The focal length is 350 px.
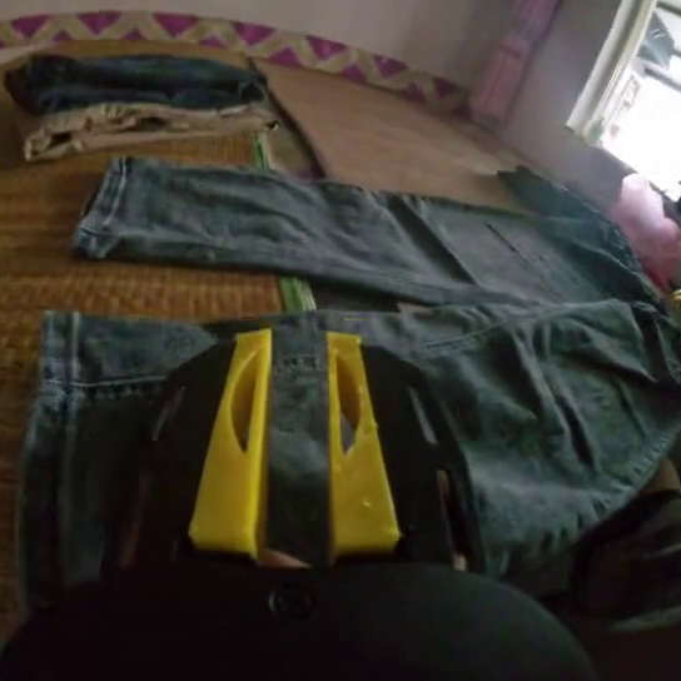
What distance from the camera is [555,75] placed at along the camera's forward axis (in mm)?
1401

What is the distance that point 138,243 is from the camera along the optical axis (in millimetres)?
244

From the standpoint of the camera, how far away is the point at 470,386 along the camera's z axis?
0.892ft

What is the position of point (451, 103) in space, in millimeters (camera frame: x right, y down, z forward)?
(749, -1520, 1933)

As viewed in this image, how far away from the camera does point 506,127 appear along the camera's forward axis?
1.756 meters

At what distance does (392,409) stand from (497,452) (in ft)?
0.638

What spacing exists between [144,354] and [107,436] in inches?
2.18

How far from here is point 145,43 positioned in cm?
113.2

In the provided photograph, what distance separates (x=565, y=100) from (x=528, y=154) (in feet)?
1.246

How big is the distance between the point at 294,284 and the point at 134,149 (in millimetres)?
305

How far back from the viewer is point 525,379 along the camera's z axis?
28.4 cm

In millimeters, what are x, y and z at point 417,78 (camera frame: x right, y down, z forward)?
(503, -1583, 1779)

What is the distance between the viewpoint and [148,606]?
0.042m

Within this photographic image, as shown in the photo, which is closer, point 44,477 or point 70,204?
point 44,477

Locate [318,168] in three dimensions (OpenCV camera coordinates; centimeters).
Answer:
(-3.1, -27.3, 52.2)

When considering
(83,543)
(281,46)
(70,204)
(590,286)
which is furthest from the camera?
(281,46)

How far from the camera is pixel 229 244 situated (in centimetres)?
28.7

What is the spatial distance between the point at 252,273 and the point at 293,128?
52.6 cm

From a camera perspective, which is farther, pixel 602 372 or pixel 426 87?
pixel 426 87

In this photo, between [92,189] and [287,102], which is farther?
[287,102]

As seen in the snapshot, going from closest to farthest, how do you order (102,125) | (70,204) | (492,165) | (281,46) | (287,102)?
(70,204)
(102,125)
(287,102)
(492,165)
(281,46)

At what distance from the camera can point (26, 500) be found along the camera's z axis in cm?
11.4

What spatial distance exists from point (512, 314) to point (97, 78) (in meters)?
0.596
